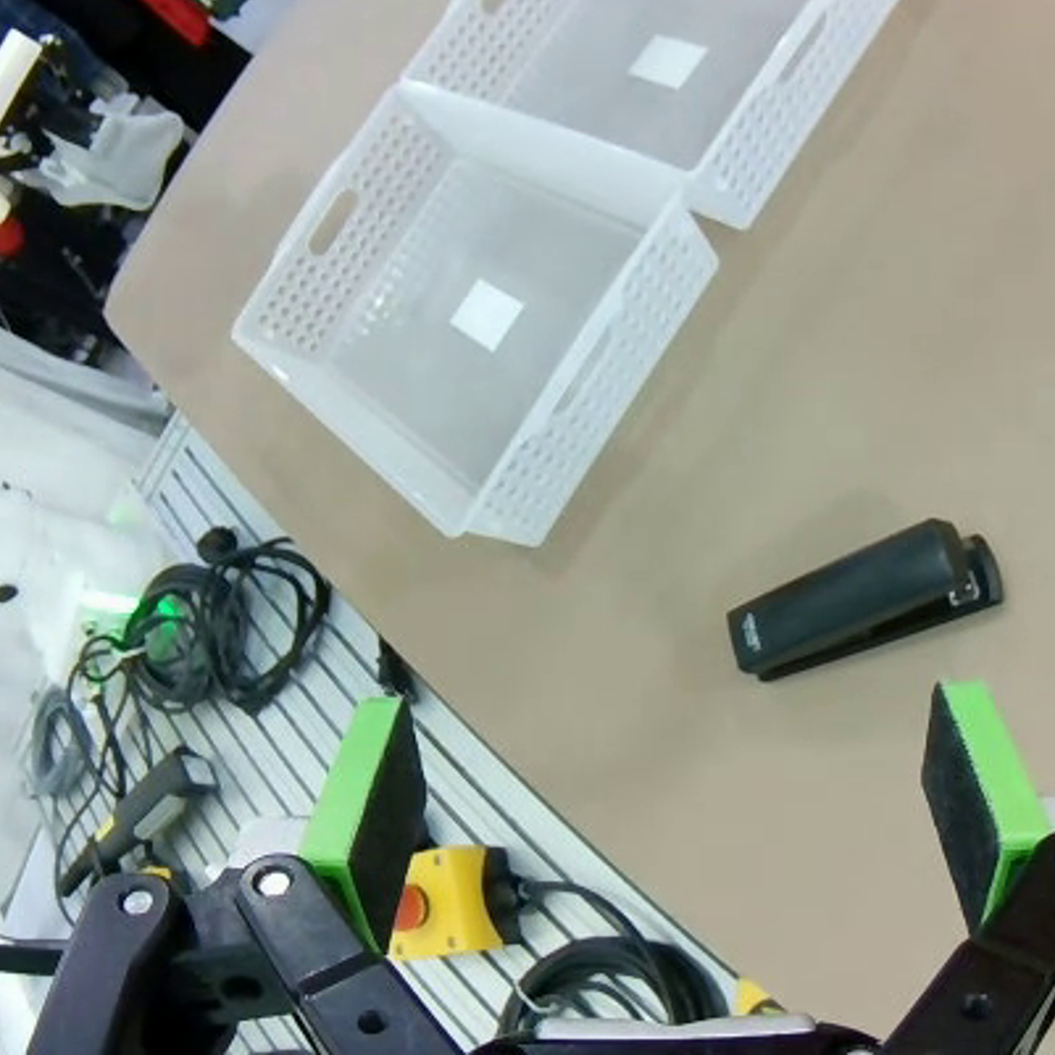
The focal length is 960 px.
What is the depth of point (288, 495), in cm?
64.9
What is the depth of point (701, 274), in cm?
52.2
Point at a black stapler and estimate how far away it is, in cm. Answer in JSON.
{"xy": [866, 598], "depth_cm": 38.2}
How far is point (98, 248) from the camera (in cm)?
261.3
